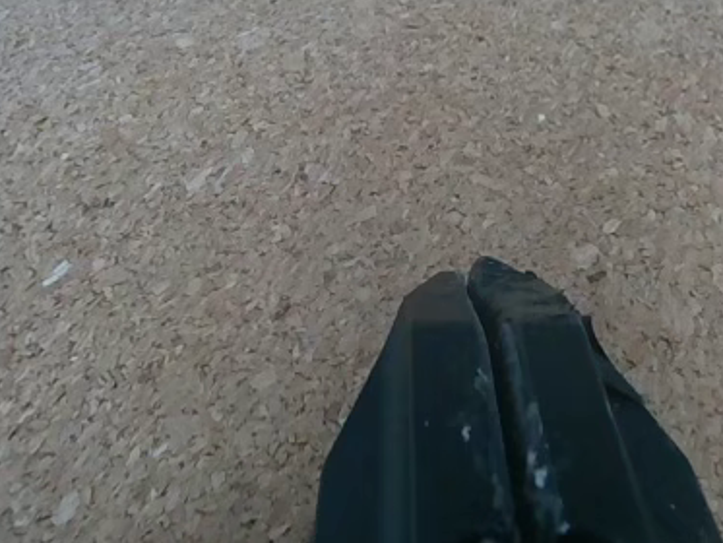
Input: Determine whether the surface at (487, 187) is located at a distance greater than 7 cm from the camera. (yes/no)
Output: yes
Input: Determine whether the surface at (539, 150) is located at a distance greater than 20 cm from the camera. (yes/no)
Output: no
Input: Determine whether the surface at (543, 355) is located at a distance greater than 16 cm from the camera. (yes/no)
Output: no
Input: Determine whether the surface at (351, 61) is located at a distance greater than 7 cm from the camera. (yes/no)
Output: yes
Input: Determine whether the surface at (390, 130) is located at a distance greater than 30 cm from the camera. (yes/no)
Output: no
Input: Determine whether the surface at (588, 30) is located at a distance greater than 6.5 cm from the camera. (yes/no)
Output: yes
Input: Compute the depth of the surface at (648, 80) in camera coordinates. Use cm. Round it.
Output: It's roughly 13 cm from the lens.
